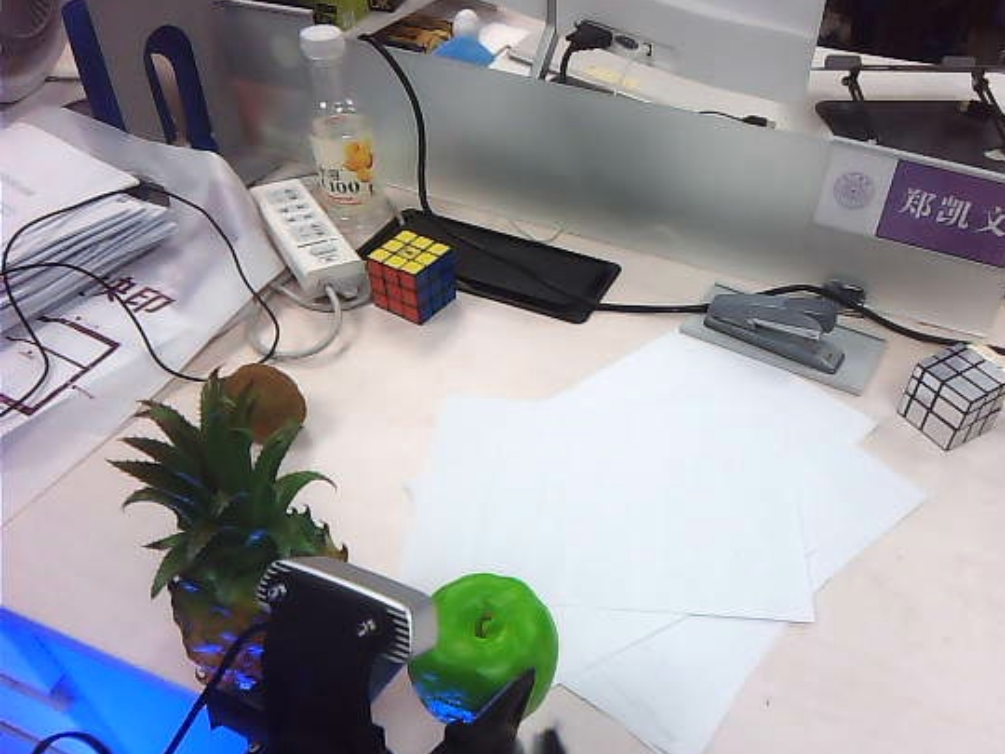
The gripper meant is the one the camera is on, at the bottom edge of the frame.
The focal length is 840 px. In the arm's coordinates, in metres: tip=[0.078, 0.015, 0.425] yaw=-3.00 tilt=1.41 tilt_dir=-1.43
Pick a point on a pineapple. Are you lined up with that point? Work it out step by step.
Pineapple: pixel (224, 507)
Going straight down, the gripper lands: below the image
Error right in the image ≈ -0.173 m
Error up in the image ≈ 0.229 m
Image right, in the arm's axes = (cos(yaw), sin(yaw)) = (cos(-3.00), sin(-3.00)) = (-0.990, -0.141)
Image up, in the arm's axes = (-sin(yaw), cos(yaw)) = (0.141, -0.990)
Move = error right × image right + error up × image up = -0.173 × (-0.990, -0.141) + 0.229 × (0.141, -0.990) = (0.204, -0.202) m
Goal = tip + move = (0.078, 0.015) + (0.204, -0.202) = (0.282, -0.187) m
Distance to move = √(0.204² + (-0.202)²) = 0.287 m
Lined up (within 0.02 m)? 0.287 ≥ 0.02, so no
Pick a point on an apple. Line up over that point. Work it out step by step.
Apple: pixel (486, 643)
Going straight down, the gripper lands: below the image
Error right in the image ≈ -0.045 m
Error up in the image ≈ 0.200 m
Image right, in the arm's axes = (cos(yaw), sin(yaw)) = (cos(-3.00), sin(-3.00)) = (-0.990, -0.141)
Image up, in the arm's axes = (-sin(yaw), cos(yaw)) = (0.141, -0.990)
Move = error right × image right + error up × image up = -0.045 × (-0.990, -0.141) + 0.200 × (0.141, -0.990) = (0.073, -0.192) m
Goal = tip + move = (0.078, 0.015) + (0.073, -0.192) = (0.151, -0.177) m
Distance to move = √(0.073² + (-0.192)²) = 0.205 m
Already lined up (within 0.02 m)? 0.205 ≥ 0.02, so no
